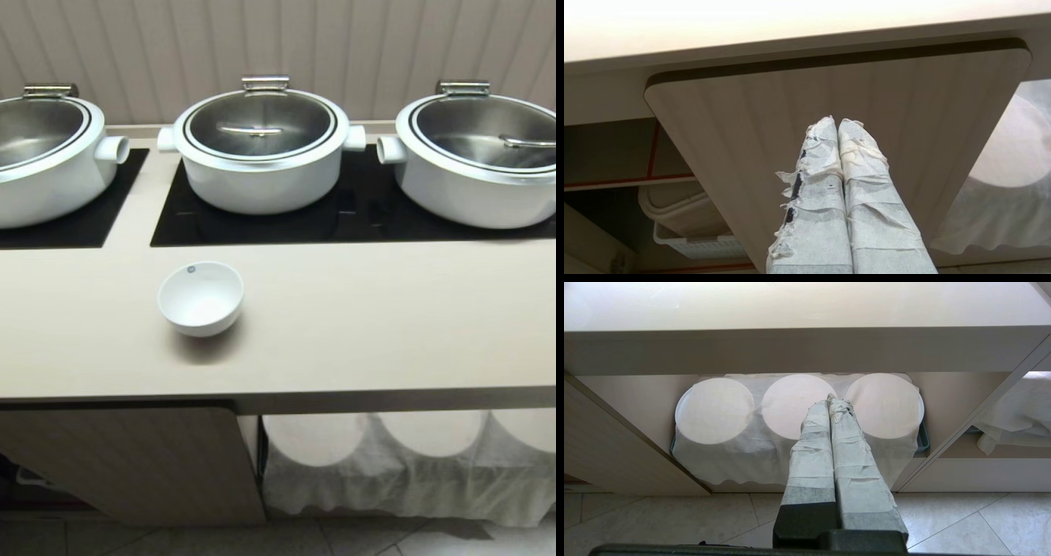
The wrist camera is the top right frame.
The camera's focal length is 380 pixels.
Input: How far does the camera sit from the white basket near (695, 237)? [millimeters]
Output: approx. 953 millimeters
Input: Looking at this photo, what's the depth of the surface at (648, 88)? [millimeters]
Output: approx. 388 millimeters
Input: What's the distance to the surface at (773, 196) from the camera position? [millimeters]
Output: approx. 604 millimeters
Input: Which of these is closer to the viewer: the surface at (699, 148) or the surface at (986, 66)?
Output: the surface at (986, 66)
